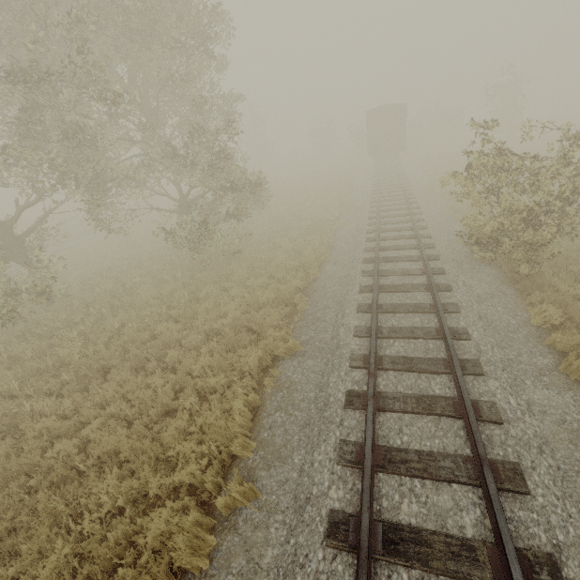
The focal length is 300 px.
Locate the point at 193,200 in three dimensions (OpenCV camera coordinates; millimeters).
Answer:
(-4618, -4320, 14481)

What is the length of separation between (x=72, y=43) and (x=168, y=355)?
8.20m

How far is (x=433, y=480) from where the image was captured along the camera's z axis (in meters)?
4.19

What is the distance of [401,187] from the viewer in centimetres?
1952

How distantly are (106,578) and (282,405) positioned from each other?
3.43 m

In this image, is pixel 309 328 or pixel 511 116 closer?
pixel 309 328

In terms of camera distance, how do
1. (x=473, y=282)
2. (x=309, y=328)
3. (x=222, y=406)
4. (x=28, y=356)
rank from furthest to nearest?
(x=28, y=356) > (x=473, y=282) > (x=309, y=328) > (x=222, y=406)

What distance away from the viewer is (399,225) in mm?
13416

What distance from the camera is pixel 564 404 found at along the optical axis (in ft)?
16.4

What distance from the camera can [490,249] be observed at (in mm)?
10156

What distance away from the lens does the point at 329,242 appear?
46.6ft

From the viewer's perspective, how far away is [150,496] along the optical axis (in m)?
5.11

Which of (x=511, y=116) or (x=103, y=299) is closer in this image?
(x=103, y=299)

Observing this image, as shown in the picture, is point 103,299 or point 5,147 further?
point 103,299

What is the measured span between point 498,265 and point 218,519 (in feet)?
34.2

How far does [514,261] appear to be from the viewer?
30.1 ft

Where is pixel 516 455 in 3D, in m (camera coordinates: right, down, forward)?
(3.25, 2.37, 4.29)

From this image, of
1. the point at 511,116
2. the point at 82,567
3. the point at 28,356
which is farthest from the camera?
the point at 511,116

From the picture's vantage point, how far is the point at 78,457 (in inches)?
238

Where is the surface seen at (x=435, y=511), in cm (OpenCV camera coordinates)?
(188, 286, 388)
